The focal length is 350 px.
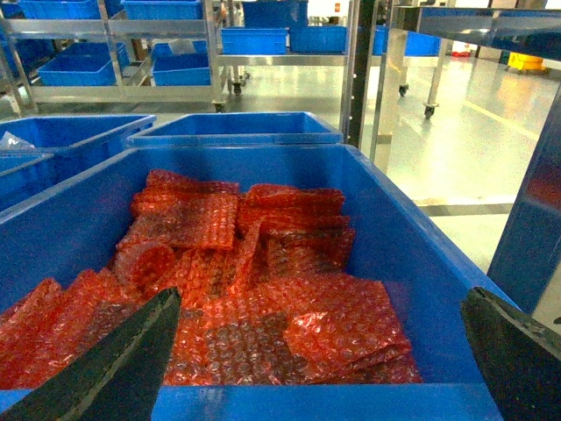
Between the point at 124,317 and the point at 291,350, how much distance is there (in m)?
0.13

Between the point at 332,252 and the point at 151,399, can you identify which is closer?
the point at 151,399

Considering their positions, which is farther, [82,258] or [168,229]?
[168,229]

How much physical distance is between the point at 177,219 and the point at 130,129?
462 millimetres

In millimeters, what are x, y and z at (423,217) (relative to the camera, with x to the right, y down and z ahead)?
(108, 0, 278)

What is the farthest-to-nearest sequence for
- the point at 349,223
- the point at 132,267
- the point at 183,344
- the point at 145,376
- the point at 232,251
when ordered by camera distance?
the point at 349,223 > the point at 232,251 > the point at 132,267 > the point at 183,344 > the point at 145,376

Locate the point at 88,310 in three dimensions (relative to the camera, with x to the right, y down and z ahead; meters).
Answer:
(-0.149, 0.070, 0.266)

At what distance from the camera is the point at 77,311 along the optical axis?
0.852 ft

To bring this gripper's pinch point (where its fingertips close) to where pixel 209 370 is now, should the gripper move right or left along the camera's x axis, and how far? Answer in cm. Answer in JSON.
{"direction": "left", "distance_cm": 6.1}

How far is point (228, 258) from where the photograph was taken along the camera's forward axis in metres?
0.40

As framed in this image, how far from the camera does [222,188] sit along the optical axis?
0.52 meters

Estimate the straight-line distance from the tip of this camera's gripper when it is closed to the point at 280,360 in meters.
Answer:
0.15

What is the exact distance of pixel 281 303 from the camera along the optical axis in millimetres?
282

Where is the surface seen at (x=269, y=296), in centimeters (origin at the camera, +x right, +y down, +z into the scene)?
(-1.4, 6.6, 29.5)

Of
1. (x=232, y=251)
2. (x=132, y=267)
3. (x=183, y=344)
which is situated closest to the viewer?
(x=183, y=344)

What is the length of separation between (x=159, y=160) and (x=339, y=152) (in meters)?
0.28

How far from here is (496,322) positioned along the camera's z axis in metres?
0.09

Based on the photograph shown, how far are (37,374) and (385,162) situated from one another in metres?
0.78

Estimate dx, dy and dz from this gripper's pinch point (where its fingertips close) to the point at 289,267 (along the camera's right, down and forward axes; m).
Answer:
(-0.005, 0.035, 0.301)

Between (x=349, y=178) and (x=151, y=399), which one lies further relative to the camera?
(x=349, y=178)

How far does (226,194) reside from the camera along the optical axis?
0.51m

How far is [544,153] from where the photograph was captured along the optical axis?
23.0 cm

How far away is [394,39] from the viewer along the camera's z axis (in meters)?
0.73

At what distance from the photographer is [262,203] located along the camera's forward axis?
1.559ft

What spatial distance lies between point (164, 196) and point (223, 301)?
252 millimetres

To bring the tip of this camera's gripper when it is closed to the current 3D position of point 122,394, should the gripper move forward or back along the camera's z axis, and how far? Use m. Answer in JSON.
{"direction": "back", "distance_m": 0.030}

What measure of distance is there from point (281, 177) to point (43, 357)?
1.338ft
